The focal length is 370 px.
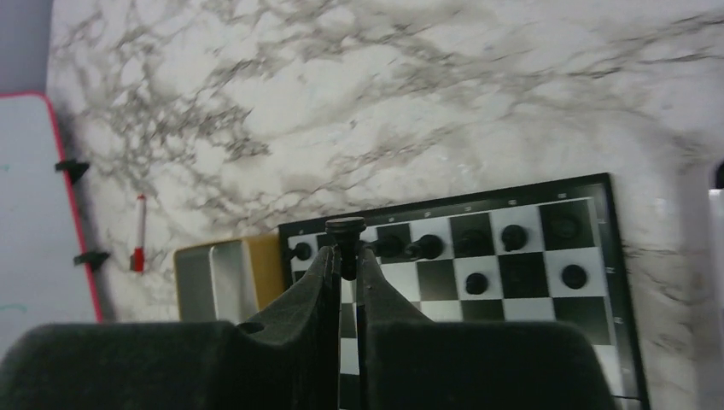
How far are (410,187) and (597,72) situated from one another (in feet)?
0.515

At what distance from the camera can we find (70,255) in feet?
1.762

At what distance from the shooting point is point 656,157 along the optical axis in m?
0.236

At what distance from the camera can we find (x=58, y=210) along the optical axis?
0.547m

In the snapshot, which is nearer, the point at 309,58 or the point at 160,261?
the point at 309,58

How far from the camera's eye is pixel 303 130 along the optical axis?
1.221 feet

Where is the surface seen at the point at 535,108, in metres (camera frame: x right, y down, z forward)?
(0.125, -0.072, 0.270)

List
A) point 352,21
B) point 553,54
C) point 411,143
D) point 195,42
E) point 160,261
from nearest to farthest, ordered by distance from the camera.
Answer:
point 553,54
point 411,143
point 352,21
point 195,42
point 160,261

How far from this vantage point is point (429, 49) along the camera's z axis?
0.309m

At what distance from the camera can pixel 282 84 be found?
386mm

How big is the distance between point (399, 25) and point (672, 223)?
251mm

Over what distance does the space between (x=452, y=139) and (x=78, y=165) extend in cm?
58.2

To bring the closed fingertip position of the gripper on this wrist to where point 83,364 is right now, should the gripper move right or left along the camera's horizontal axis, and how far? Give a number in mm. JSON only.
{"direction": "left", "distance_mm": 19}

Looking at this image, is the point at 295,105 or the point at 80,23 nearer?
the point at 295,105

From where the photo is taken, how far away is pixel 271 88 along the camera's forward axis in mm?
393

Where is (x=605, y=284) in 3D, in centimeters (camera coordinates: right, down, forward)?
(15.5, 4.9, 23.6)

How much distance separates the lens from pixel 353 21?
343mm

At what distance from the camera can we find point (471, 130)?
29.2cm

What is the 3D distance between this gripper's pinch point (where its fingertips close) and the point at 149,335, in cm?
11.7

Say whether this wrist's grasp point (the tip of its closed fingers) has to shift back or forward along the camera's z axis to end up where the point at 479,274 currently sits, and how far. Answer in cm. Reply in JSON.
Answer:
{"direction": "forward", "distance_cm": 12.4}

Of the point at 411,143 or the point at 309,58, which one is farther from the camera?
the point at 309,58

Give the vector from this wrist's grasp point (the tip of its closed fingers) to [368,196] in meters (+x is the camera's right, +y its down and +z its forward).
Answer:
(0.009, -0.028, 0.188)

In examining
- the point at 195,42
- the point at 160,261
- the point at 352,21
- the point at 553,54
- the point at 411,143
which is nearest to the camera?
the point at 553,54

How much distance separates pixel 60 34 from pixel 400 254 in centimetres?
71.4

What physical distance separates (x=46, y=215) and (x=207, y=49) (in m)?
0.359

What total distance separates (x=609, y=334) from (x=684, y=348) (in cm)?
4.4

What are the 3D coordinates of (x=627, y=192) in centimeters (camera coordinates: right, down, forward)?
(17.5, -1.0, 24.3)
